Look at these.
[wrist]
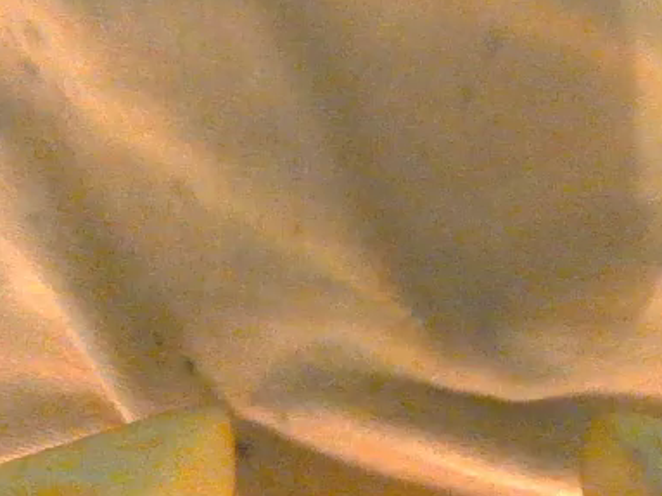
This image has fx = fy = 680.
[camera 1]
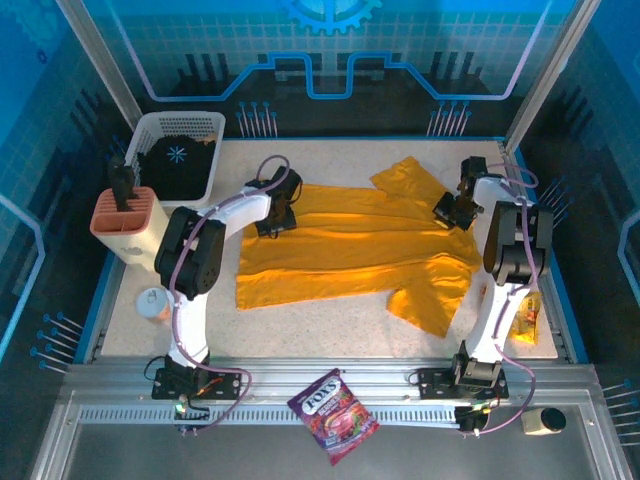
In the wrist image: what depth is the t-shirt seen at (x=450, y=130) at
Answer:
0.104 metres
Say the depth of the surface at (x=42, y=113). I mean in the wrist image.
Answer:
0.111 metres
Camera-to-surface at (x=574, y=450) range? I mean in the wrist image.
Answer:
0.112 metres
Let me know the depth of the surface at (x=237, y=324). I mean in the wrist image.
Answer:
0.114 metres
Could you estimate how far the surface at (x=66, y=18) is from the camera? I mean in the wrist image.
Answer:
0.107 metres
